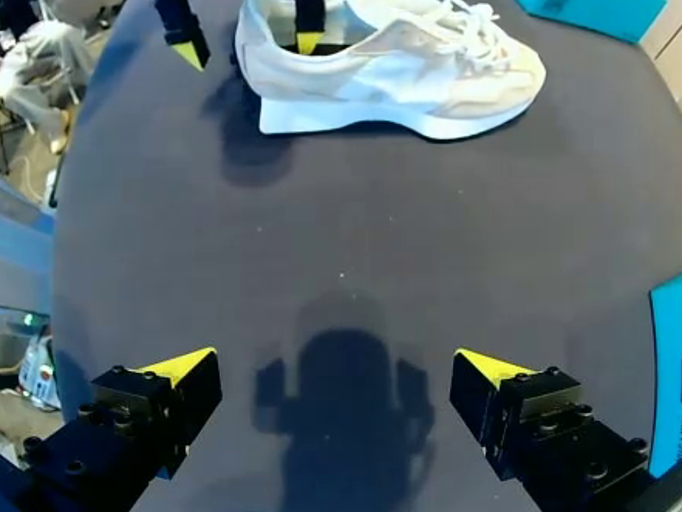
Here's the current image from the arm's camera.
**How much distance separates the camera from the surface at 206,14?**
32.1 cm

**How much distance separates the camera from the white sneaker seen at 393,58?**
19.2 cm

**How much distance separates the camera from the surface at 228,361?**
23.5 cm

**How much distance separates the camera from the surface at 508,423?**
6.7 cm

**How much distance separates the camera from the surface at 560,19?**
31.3 cm

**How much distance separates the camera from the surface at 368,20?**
20.8 cm

